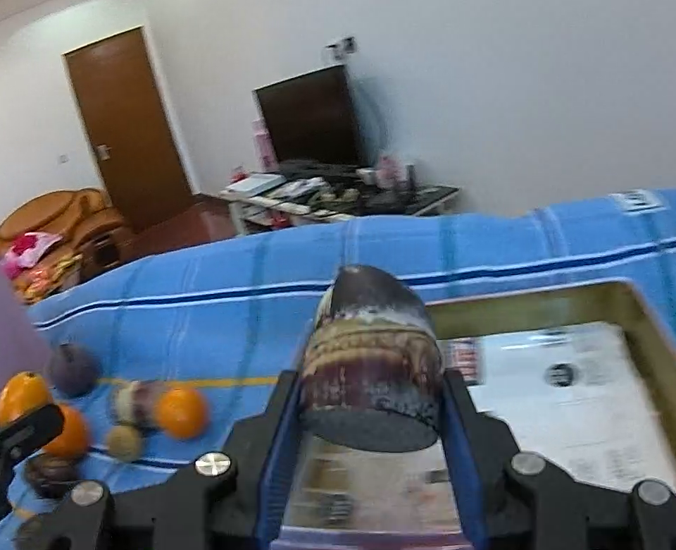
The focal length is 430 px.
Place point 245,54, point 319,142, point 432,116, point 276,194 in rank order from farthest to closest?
point 245,54, point 276,194, point 319,142, point 432,116

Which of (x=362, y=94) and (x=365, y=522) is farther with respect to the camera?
(x=362, y=94)

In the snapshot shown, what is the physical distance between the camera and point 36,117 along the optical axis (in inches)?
131.28

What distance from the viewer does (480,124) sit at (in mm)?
1333

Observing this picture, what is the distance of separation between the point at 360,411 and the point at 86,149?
4.64 m

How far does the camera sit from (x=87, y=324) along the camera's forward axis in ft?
1.33

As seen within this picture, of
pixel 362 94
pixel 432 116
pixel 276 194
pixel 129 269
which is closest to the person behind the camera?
pixel 129 269

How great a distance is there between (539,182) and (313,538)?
4.423 feet

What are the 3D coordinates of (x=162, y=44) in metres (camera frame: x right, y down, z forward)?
(-1.757, -2.243, 3.556)

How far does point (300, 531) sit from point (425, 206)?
1424mm

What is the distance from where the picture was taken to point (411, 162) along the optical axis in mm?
1699

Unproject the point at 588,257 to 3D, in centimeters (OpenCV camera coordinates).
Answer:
(16.7, -1.2, 25.5)

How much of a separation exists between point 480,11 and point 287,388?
138.0 cm

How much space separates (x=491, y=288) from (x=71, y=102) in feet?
15.18

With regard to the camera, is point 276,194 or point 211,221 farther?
point 211,221

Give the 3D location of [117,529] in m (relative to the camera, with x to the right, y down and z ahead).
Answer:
(-0.042, 0.048, 0.063)

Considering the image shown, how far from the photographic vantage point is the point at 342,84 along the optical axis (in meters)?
1.60

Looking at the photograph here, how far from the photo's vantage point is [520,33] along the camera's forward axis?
103.9cm

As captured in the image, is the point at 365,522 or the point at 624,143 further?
the point at 624,143

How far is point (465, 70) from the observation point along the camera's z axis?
4.175 feet

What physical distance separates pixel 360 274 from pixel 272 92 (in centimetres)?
215.3

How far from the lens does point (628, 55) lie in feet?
2.66

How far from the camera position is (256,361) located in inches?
12.36
